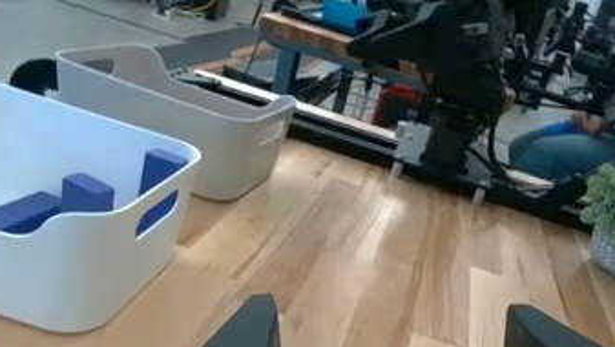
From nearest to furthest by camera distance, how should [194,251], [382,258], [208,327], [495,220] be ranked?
[208,327] < [194,251] < [382,258] < [495,220]

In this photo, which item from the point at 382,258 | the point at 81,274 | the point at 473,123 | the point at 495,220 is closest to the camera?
the point at 81,274

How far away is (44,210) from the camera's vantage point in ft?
1.41

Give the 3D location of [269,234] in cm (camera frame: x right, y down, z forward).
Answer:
(-3.2, 5.3, 51.4)

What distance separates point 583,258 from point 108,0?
5667mm

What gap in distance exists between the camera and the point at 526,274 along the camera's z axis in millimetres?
553

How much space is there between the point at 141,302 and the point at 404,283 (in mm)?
210

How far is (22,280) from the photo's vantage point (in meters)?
0.33

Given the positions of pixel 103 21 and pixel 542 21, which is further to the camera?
pixel 103 21

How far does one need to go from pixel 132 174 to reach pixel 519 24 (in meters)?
0.41

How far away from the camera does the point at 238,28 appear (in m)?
5.52

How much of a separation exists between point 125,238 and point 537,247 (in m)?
0.46

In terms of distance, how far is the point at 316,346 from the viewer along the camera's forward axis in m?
0.38

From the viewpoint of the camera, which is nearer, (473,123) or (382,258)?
(382,258)

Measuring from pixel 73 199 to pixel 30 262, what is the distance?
0.04 m

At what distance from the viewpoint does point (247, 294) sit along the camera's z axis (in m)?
0.42

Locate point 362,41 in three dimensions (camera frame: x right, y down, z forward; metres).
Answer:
(0.059, -0.137, 0.631)

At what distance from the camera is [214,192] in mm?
548

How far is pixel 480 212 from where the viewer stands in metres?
0.68

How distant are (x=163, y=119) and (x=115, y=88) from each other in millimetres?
49

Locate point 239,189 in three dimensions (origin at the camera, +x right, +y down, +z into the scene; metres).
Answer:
(-0.060, 0.015, 0.561)

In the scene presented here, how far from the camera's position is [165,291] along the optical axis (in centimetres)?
40.5

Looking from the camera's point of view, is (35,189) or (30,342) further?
(35,189)
